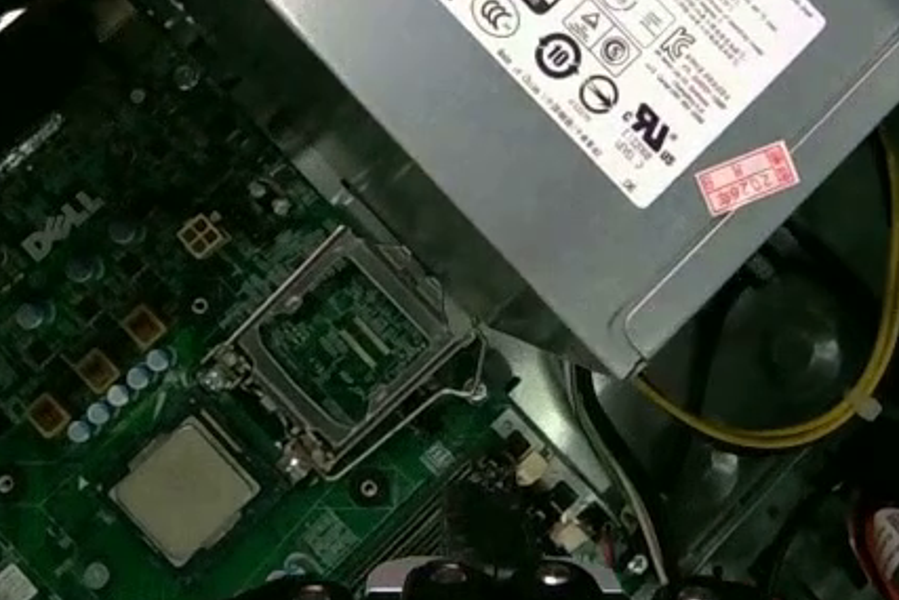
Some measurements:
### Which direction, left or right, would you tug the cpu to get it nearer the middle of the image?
right

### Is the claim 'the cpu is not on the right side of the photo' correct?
yes

